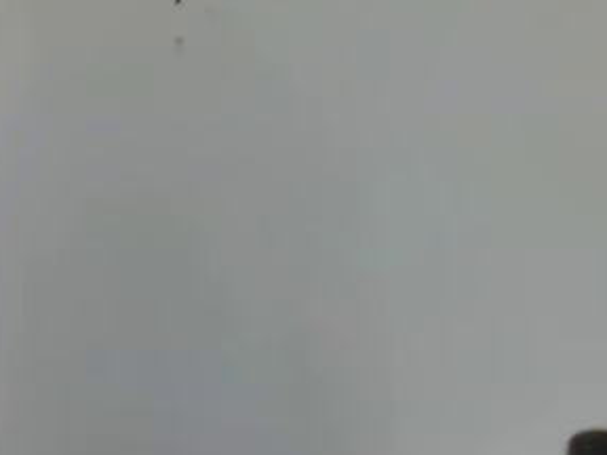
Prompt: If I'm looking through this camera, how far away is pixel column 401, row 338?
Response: Approximately 48.7 centimeters.

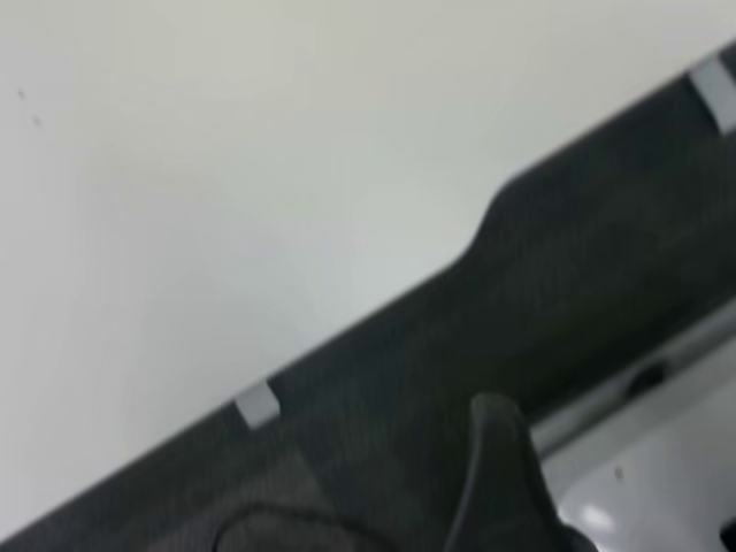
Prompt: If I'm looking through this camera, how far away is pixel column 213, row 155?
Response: Approximately 45.0 centimeters.

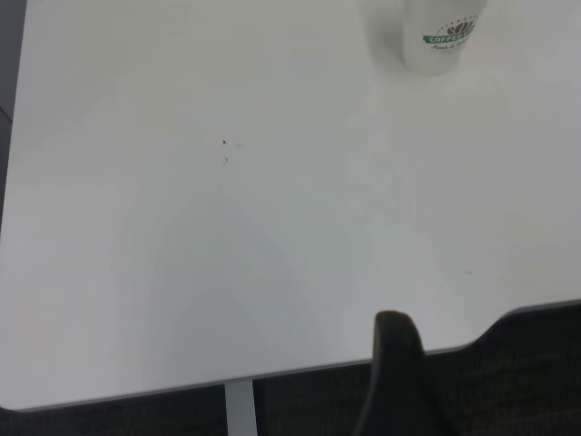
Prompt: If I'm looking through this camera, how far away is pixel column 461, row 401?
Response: Approximately 133.6 centimeters.

